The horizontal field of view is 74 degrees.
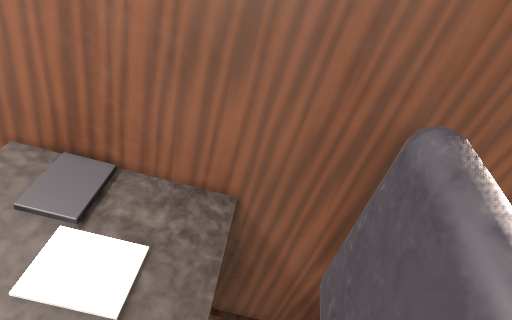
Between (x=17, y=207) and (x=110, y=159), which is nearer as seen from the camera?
(x=17, y=207)

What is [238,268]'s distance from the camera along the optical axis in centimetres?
125.1

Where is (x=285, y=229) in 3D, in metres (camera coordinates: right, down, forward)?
(0.095, 0.225, 1.091)

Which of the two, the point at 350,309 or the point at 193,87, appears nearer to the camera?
the point at 350,309

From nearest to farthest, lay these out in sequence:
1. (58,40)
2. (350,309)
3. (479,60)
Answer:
(350,309) → (479,60) → (58,40)

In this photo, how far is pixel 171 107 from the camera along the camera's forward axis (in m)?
0.866

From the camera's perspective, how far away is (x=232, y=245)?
3.852ft

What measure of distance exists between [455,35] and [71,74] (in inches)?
34.67

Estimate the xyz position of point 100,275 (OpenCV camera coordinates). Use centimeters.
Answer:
(-34.2, 25.4, 74.2)

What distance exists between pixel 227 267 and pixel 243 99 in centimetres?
70.0

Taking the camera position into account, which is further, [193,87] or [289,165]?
[289,165]

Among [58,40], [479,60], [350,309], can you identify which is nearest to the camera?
[350,309]

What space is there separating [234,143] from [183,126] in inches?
5.61

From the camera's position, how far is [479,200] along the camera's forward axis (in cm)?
38.7

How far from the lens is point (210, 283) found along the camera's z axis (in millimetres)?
795

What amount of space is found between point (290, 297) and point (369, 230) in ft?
2.784

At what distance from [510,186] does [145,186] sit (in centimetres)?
99.4

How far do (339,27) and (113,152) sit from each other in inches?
27.57

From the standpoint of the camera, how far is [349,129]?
0.841 metres

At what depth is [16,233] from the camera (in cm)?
78.5

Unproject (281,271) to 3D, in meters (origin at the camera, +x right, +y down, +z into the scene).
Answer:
(0.093, 0.406, 1.230)

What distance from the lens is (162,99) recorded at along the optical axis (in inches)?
33.68

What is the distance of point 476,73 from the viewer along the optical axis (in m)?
0.721
